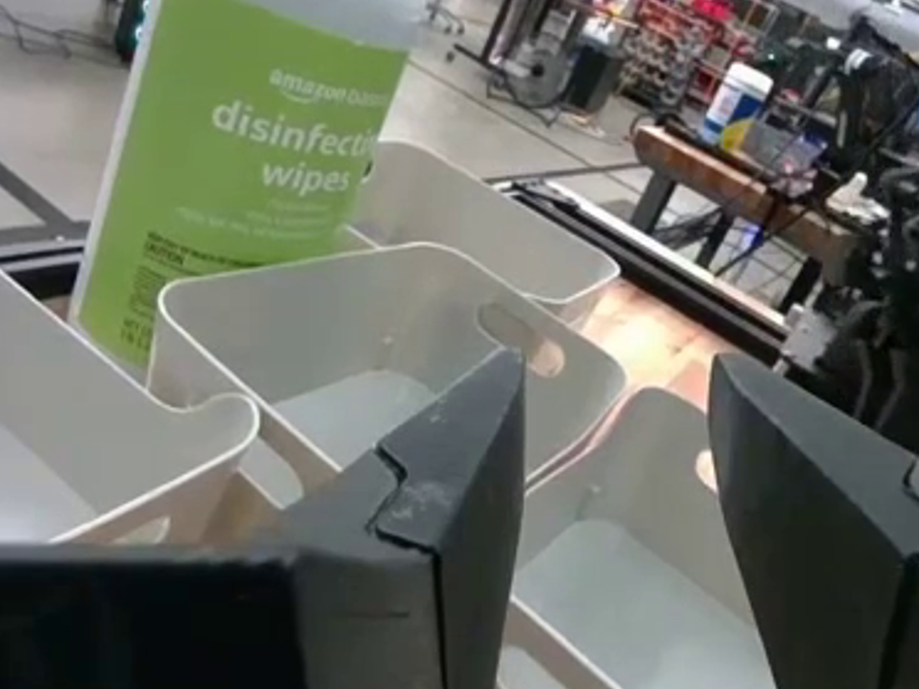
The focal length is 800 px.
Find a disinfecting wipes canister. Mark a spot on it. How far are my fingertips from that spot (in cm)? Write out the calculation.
Where the fingertips would meet: at (625, 403), depth ≈ 11.0 cm
Disinfecting wipes canister: at (285, 6), depth ≈ 29.6 cm
Forward = object depth - fingertip depth = 29.6 - 11.0 = 18.6 cm
Right of the fingertips ≈ -10.9 cm
Down from the fingertips ≈ -11.5 cm
Total distance = √(forward² + right² + down²) = √(18.6² + (-10.9)² + (-11.5)²) = 24.4 cm
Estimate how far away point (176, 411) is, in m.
0.266
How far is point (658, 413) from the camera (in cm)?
39.5
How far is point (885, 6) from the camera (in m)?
4.659
